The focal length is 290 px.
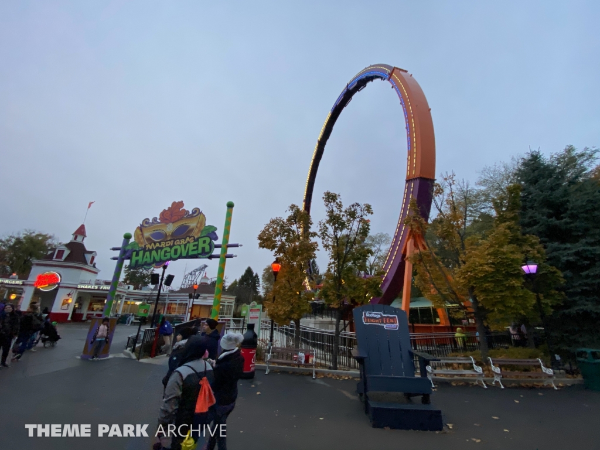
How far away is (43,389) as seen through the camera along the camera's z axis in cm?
587

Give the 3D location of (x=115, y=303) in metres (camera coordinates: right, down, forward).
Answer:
(-19.91, 8.49, 31.23)

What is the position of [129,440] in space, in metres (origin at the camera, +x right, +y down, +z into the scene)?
(-2.34, 2.95, 3.97)

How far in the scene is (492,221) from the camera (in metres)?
15.9

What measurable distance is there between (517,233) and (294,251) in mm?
7705

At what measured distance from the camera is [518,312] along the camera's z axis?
27.8 feet

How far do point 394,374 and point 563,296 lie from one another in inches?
312

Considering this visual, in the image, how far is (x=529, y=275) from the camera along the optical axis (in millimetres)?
8961

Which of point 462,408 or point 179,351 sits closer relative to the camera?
point 179,351

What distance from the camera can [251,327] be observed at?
8.46 metres

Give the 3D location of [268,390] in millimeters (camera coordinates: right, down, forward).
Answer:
(-728, 3774, 6613)

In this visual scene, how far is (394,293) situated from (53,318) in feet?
93.8

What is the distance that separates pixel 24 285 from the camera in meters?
26.0

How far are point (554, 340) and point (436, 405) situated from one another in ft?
24.1

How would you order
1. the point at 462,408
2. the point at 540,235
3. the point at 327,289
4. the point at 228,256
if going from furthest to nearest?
1. the point at 228,256
2. the point at 540,235
3. the point at 327,289
4. the point at 462,408

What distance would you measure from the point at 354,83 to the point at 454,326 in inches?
905

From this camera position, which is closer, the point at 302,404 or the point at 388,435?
the point at 388,435

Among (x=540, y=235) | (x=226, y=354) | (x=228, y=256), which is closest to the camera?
(x=226, y=354)

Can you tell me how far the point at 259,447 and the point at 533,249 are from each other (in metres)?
10.2

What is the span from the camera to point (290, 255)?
34.1 feet

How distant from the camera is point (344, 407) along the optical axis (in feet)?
18.0

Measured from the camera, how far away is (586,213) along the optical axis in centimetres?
1055

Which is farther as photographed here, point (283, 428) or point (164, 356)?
point (164, 356)
